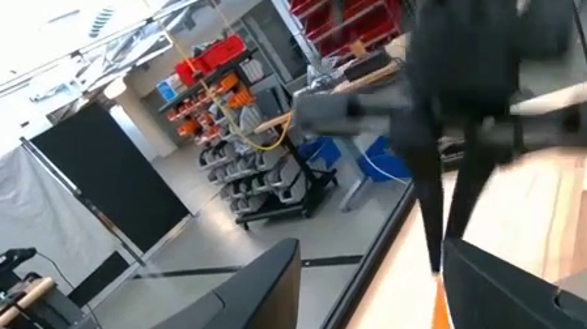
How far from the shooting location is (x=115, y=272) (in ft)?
14.56

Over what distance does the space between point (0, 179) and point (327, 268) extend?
331.3cm

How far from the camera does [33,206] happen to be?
13.635 ft

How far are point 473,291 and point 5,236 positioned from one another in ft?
15.53

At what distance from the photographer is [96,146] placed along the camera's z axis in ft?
14.41

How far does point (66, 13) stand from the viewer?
4825mm

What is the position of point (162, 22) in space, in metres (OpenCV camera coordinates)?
(-1.555, -1.701, 5.361)

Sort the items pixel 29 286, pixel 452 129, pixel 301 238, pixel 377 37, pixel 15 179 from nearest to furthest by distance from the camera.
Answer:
pixel 452 129, pixel 29 286, pixel 301 238, pixel 15 179, pixel 377 37

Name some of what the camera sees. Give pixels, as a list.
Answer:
- hanging packet (439,328)

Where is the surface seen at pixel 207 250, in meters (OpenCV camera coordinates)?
(-0.777, 0.789, 3.932)

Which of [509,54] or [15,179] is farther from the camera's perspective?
[15,179]

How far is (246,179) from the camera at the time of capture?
132.71 inches

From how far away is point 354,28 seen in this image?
4688 millimetres

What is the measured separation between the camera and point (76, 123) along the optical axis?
432.1 centimetres

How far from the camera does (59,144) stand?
13.836 feet

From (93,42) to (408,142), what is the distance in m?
5.55

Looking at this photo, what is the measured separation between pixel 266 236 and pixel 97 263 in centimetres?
205.8

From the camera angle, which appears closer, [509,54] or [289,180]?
[509,54]
